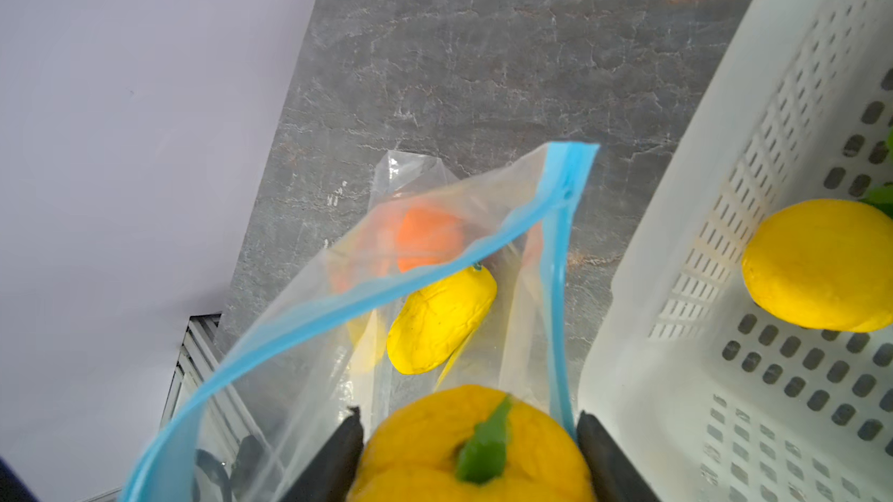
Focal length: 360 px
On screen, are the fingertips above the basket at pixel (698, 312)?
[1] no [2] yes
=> [1]
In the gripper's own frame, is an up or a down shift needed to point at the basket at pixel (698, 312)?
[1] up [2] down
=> [2]
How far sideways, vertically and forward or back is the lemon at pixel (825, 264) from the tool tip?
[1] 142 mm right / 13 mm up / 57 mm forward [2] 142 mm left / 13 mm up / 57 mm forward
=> [1]
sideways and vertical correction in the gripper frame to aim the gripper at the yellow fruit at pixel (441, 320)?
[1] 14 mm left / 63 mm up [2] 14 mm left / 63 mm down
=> [2]
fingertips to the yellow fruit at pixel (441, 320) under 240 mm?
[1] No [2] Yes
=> [2]
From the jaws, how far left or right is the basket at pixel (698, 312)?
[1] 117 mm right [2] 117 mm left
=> [1]
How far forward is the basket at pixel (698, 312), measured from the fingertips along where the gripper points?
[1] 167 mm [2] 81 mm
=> [2]
